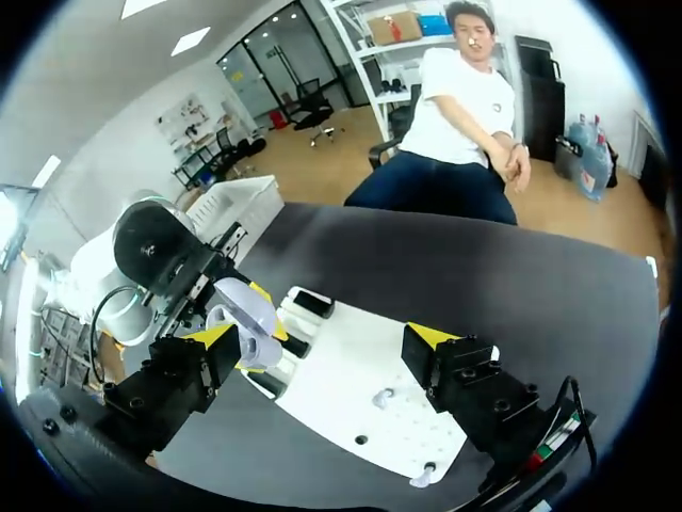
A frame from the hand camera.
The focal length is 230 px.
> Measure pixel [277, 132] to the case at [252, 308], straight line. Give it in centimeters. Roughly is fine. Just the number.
461
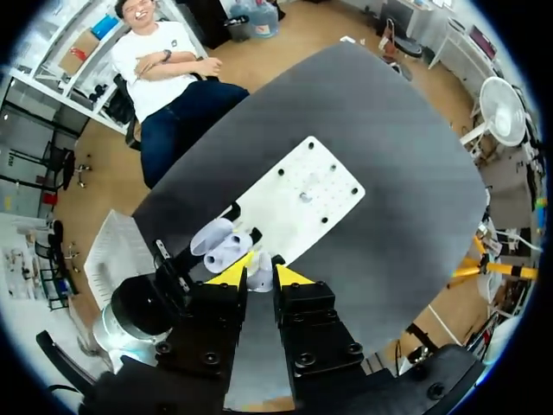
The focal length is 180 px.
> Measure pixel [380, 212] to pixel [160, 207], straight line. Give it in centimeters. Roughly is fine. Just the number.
50
